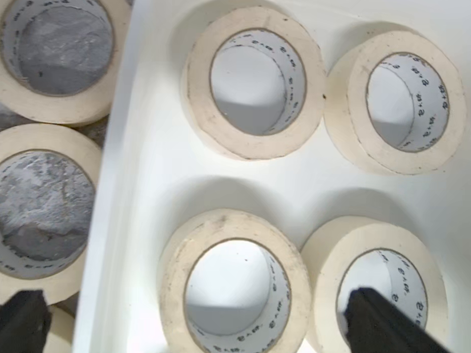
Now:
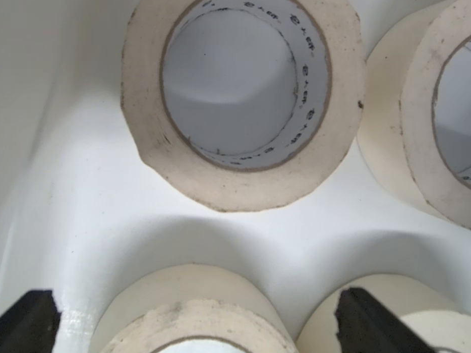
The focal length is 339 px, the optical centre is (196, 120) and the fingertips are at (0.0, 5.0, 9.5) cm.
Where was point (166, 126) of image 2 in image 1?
[213, 108]
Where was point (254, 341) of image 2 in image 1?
[271, 242]
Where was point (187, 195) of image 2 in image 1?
[226, 150]
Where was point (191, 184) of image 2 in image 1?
[229, 142]
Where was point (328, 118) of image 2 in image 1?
[306, 104]
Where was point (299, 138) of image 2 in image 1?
[290, 118]
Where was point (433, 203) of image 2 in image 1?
[372, 156]
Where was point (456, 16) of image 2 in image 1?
[374, 47]
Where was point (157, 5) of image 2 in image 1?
[207, 40]
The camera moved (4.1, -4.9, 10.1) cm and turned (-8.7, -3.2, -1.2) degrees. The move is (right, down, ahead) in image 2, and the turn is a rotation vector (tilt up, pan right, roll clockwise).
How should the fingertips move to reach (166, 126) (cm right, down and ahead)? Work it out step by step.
Same point in image 1: (213, 108)
Lens distortion: small
Without the rotation = (213, 108) rotated by (8.7, 3.2, 1.2) degrees = (233, 56)
Disparity in y = 56 - 126 = -70 px
Pixels from centre = 56 - 120 = -64 px
Depth = (focal length × move down - pixels from centre × move ahead) / disparity = (339 × (-4.9) - (-64) × 10.1) / (-70) = (-1661.1 - (-646.4)) / (-70) = -1014.7 / (-70) = 14.5 cm
Right of the camera = (x - centre x) × depth / focal length = (166 - 196) × 14.5 / 339 = -1.3 cm
Down from the camera = (y - centre y) × depth / focal length = (126 - 120) × 14.5 / 339 = 0.3 cm
From the fingertips = (right, down, depth) - fingertips = (-1.3, 0.3, 14.5) - (0.0, 5.0, 9.5) = (-1.3, -4.7, 5.0) cm
If I closed now, would that point be between the fingertips? no
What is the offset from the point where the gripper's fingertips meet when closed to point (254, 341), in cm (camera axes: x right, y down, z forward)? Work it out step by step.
Same point in image 1: (271, 242)
Lens distortion: small
Without the rotation = (271, 242) rotated by (8.7, 3.2, 1.2) degrees = (286, 189)
Disparity in y = 189 - 341 = -152 px
Pixels from centre = 189 - 120 = 69 px
Depth = (focal length × move down - pixels from centre × move ahead) / disparity = (339 × (-4.9) - 69 × 10.1) / (-152) = (-1661.1 - 696.9) / (-152) = -2358 / (-152) = 15.5 cm
Right of the camera ≈ 2.7 cm
Down from the camera ≈ 9.5 cm
From the fingertips = (right, down, depth) - fingertips = (2.7, 9.5, 15.5) - (0.0, 5.0, 9.5) = (2.7, 4.5, 6.0) cm
If I closed now, would that point be between the fingertips? no
